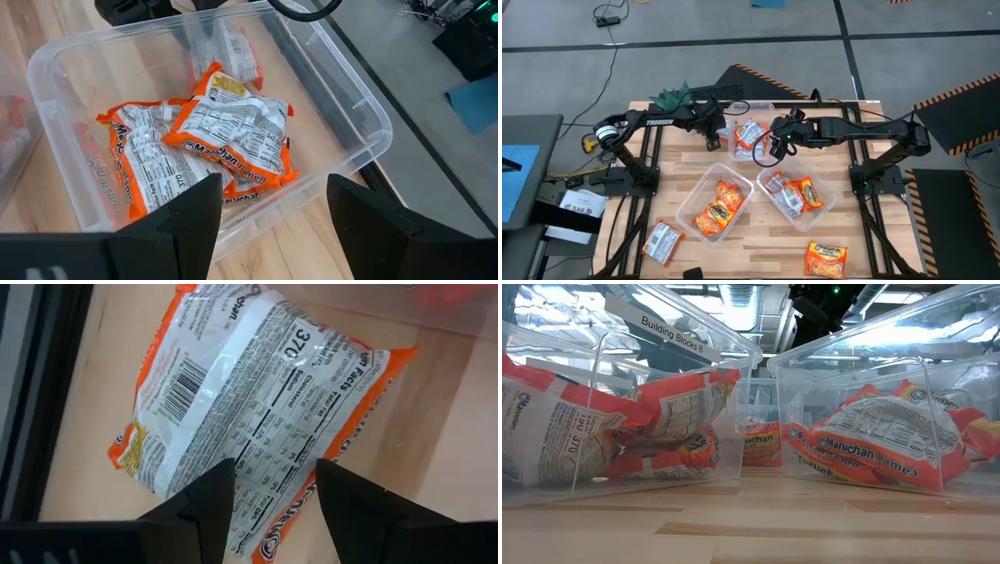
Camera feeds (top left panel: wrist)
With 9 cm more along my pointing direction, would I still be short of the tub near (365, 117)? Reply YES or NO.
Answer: YES
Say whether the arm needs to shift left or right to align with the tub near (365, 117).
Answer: right
